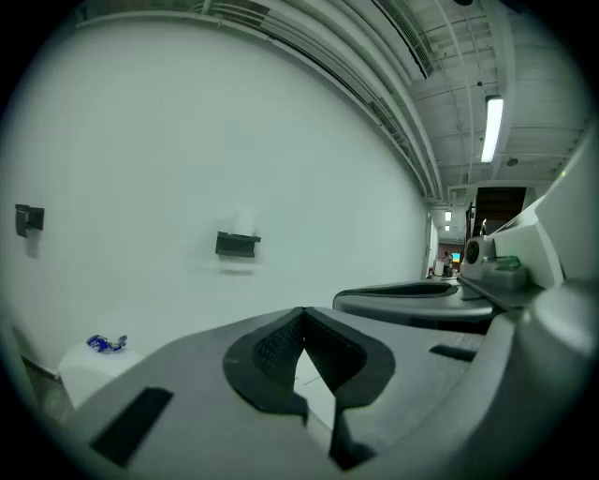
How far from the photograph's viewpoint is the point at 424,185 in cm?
224.5

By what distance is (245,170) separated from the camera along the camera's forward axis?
0.598m

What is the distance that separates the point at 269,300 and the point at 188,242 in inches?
18.93

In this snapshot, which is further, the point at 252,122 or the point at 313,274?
the point at 313,274

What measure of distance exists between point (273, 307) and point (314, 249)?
0.417m

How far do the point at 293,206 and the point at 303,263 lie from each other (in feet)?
1.100

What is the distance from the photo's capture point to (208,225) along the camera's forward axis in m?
0.530

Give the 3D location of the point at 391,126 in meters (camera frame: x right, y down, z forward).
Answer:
(1.108, -1.377, 1.264)

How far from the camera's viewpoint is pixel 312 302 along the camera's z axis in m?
0.884

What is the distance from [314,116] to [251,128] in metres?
0.499

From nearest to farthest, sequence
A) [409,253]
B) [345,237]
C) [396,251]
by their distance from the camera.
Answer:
[345,237] < [396,251] < [409,253]

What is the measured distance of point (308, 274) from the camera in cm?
85.0

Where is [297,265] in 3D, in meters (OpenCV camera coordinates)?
(-0.019, 0.152, 0.799)

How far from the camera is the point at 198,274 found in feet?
1.689

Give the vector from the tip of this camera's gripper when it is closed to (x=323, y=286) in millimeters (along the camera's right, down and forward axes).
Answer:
(149, 270, 824)

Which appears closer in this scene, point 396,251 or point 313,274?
point 313,274

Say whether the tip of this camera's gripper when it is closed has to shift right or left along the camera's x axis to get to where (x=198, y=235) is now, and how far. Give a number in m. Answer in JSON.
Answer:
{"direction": "left", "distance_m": 0.427}

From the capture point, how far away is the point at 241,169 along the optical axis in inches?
23.13

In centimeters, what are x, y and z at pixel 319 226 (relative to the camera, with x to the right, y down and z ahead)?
(12.0, -8.1, 87.8)

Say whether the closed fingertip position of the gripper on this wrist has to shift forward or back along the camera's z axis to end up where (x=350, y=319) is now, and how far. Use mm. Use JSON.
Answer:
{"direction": "back", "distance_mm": 28}

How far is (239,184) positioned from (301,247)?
46.7 centimetres

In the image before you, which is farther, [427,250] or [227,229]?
[427,250]

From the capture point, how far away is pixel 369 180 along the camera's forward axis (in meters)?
1.198

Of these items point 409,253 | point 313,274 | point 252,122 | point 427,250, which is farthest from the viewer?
point 427,250

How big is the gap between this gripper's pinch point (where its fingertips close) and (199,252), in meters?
0.589

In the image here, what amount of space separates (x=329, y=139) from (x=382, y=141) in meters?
1.068

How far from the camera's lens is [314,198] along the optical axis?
84.2 centimetres
